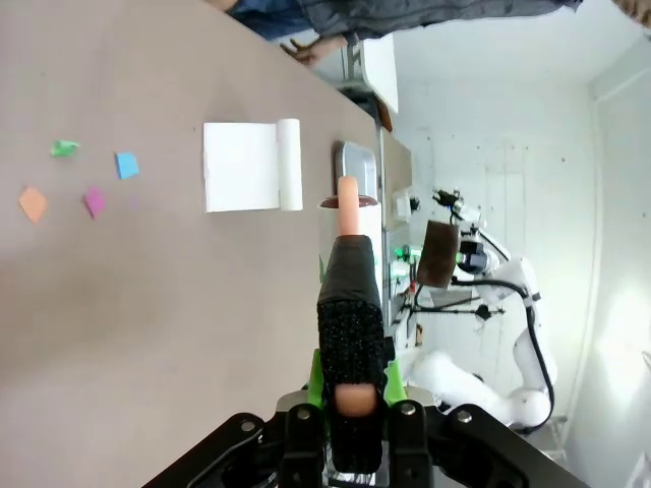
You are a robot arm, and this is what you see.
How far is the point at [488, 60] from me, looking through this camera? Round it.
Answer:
It's 124 in away.
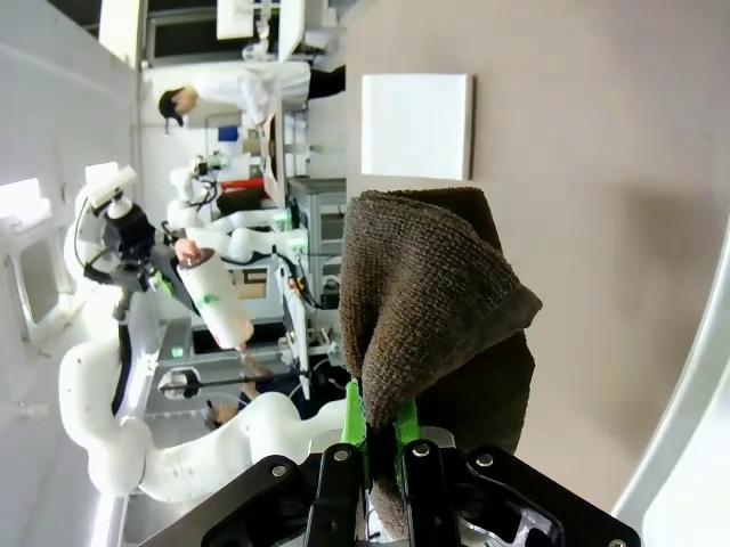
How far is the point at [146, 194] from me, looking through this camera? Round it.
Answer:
It's 210 in away.
